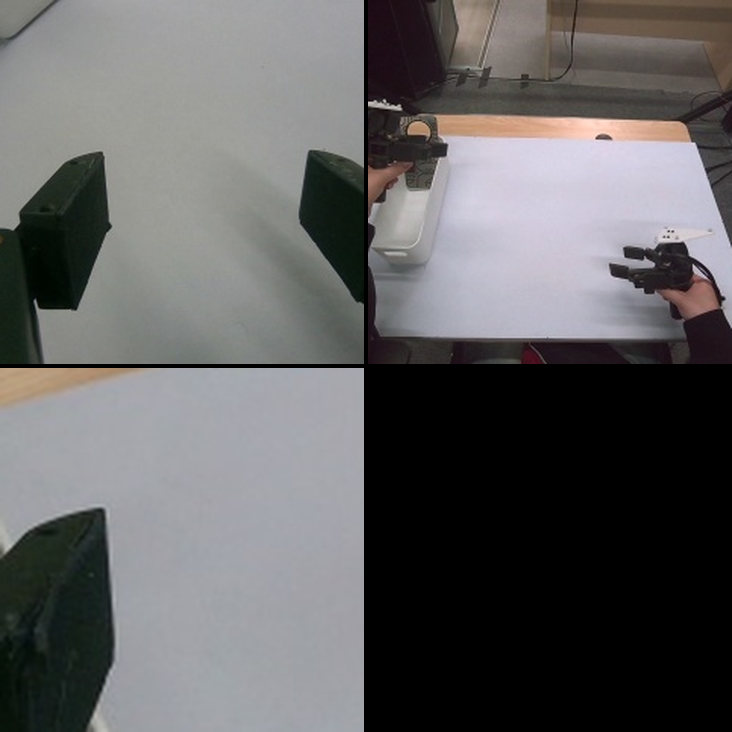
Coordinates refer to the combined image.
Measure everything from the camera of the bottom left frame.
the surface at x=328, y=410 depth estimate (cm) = 38
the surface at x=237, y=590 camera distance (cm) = 31
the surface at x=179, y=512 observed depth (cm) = 32
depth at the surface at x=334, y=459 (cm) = 36
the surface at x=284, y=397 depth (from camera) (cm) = 37
